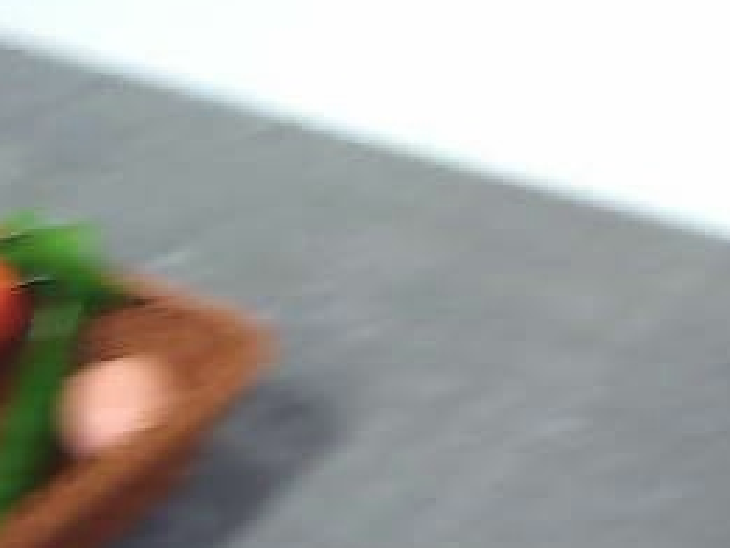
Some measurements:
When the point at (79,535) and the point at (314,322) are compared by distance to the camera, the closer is the point at (79,535).
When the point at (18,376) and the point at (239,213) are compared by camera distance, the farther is the point at (239,213).
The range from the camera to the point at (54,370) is 55 centimeters.
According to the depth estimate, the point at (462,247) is 76 centimeters from the camera.
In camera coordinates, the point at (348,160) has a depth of 86 centimeters.
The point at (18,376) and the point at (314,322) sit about 15 centimeters from each other.
